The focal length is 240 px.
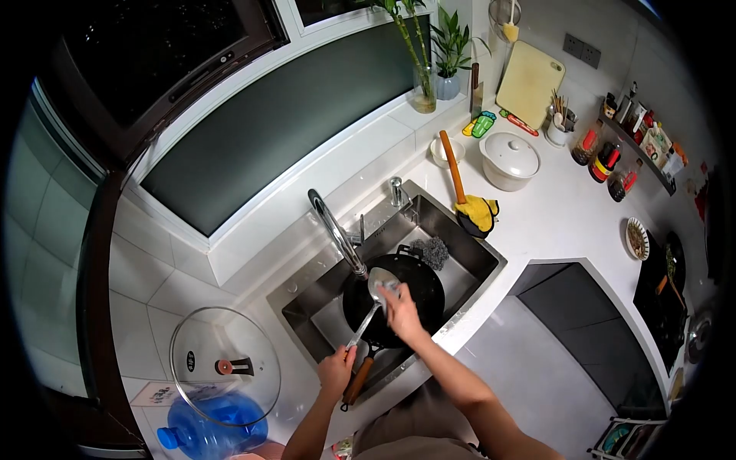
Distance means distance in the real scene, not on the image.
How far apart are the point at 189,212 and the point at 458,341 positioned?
32.69 inches

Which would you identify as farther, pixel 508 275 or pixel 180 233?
pixel 508 275

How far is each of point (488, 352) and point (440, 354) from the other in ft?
3.62

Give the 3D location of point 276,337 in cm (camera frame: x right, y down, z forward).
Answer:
(-27.0, 34.6, 64.1)

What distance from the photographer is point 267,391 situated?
561 mm

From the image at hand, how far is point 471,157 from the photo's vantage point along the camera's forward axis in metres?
0.77

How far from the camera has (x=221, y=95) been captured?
389 mm

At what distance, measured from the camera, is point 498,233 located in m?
0.65

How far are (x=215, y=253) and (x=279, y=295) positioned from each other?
0.833ft

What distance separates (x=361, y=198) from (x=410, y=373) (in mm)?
559

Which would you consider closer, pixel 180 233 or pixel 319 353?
pixel 180 233

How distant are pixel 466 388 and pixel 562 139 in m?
1.09

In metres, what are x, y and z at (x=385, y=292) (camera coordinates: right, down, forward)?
(0.052, 0.151, 0.525)

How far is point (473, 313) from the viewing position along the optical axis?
578 mm

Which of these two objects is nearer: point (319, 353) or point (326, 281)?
point (319, 353)

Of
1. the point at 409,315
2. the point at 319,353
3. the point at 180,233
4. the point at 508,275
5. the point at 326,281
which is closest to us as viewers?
the point at 409,315

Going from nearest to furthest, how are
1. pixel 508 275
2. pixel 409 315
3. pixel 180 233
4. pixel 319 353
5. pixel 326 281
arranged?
pixel 409 315, pixel 180 233, pixel 508 275, pixel 319 353, pixel 326 281

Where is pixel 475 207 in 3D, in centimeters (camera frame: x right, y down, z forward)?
(35.3, -6.0, 68.0)

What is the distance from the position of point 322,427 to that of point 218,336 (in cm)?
46.9

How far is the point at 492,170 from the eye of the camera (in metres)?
0.70

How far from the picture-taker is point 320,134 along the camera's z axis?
69.3 cm

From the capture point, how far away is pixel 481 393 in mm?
312

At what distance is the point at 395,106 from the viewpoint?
799mm
